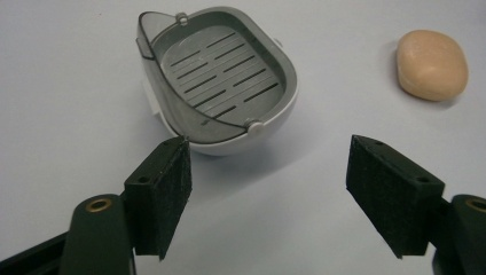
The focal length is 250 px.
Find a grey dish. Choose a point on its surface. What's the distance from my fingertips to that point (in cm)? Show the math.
Where the fingertips would meet: pixel (264, 154), depth ≈ 11.4 cm
Grey dish: pixel (221, 78), depth ≈ 16.6 cm
Ahead = object depth − fingertip depth = 16.6 − 11.4 = 5.2 cm
Right of the fingertips ≈ -2.4 cm
Down from the fingertips ≈ -4.7 cm
Straight-line distance = √(ahead² + right² + down²) = √(5.2² + (-2.4)² + (-4.7)²) = 7.4 cm
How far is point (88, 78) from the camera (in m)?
0.217
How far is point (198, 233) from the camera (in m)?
0.143
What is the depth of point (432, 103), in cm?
21.8
